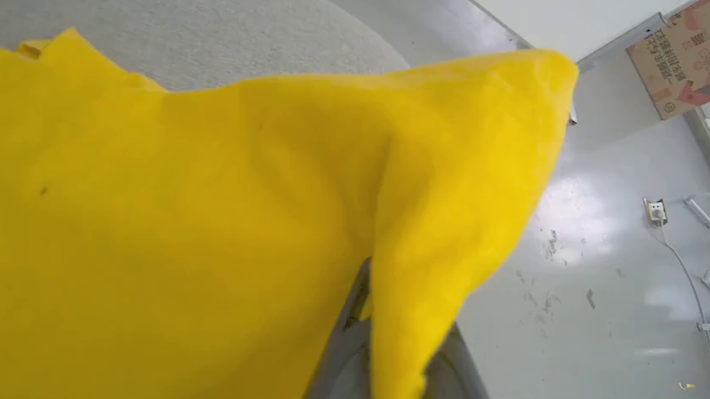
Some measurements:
Looking at this photo, what's the depth of the spot at pixel <552, 291>?
1.10 m

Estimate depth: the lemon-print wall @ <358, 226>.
not in this picture

Q: distance between the spot at pixel <665, 195> and the garment @ <92, 264>?
2.24 m

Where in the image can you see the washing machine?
not found

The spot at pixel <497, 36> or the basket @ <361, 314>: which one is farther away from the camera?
basket not found

